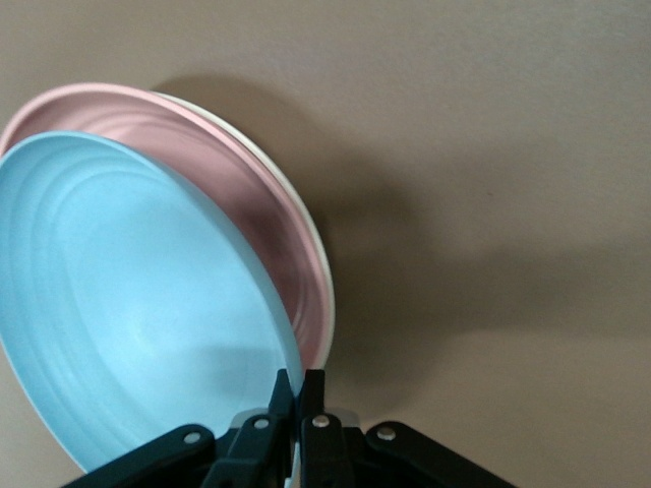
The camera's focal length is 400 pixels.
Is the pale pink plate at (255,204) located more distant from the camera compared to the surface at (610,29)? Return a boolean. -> True
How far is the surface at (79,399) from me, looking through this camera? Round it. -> Approximately 23cm.
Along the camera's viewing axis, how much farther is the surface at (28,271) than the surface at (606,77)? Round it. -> Roughly 8cm.
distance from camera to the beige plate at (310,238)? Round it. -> About 18cm from the camera.
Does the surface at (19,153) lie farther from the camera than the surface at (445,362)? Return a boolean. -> False
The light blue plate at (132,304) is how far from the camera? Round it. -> Estimated at 21cm.
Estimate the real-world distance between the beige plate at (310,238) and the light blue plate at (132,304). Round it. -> Roughly 11cm in a straight line.
